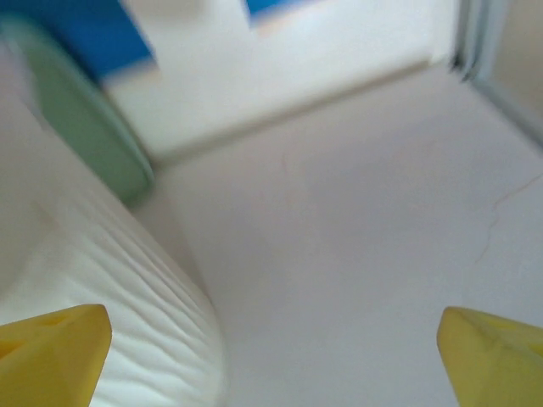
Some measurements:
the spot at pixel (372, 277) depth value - 12 in
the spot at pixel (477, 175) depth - 13 in
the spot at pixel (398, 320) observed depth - 11 in
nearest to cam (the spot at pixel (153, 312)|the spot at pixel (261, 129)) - the spot at pixel (153, 312)
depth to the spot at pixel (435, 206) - 13 in
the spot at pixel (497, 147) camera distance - 14 in
